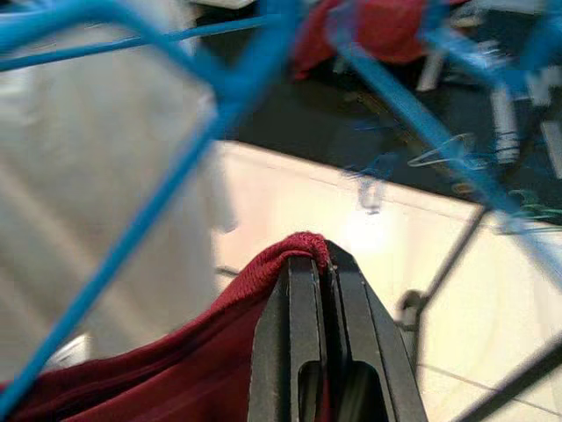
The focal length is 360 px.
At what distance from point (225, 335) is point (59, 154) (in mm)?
340

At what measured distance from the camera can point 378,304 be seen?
0.269ft

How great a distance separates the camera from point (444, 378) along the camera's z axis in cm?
78.9

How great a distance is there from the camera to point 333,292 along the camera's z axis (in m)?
0.083

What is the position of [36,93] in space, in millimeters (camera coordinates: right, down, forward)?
(-226, -103, 322)

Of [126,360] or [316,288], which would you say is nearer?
[316,288]

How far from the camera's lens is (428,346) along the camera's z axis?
0.829 metres

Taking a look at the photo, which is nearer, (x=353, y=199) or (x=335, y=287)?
(x=335, y=287)

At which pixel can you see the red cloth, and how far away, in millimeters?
[263, 282], 100 millimeters

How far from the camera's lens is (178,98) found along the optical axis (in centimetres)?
40.4

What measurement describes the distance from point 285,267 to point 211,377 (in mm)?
56

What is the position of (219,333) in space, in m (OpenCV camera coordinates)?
(-0.020, 0.040, 0.111)

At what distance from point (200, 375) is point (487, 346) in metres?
0.925

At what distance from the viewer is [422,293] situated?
0.916 meters

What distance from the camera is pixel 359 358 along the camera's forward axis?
0.222 ft

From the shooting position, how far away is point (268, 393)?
2.46 inches

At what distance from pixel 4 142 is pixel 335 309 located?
1.215 ft

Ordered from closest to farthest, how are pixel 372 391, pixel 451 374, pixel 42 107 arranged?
pixel 372 391 < pixel 42 107 < pixel 451 374
